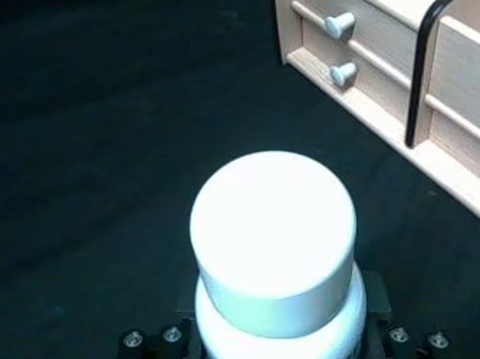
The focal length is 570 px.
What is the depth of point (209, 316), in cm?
13.2
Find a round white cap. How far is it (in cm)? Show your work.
Position in the image: (273, 216)
Edge pixels: (272, 152), (272, 336)
Size in the image = 336 − 152 = 184 px
Real size ≈ 3.9 cm
Distance from the camera = focal length × real size / size in the image = 570 × 3.9 / 184 = 12.1 cm
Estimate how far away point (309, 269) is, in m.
0.109
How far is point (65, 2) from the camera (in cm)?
46.1
